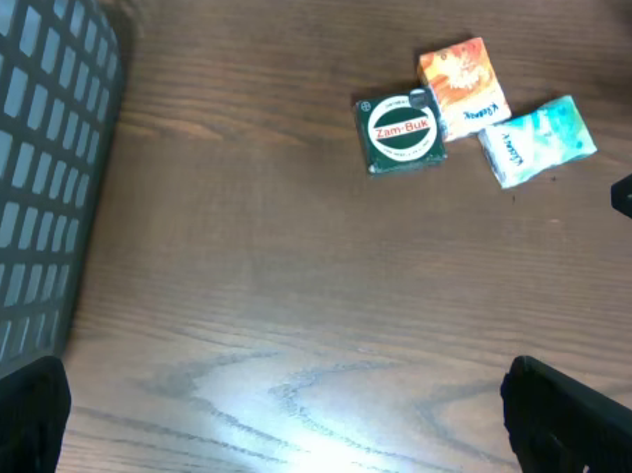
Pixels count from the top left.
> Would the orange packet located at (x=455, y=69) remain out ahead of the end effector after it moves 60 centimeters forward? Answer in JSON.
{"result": false}
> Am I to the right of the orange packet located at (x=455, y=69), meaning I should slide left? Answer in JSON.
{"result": false}
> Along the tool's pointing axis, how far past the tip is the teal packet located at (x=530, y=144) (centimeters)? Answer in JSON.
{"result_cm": 27.6}
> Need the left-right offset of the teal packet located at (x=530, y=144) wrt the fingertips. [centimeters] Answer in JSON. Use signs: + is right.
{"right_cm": 19.6}
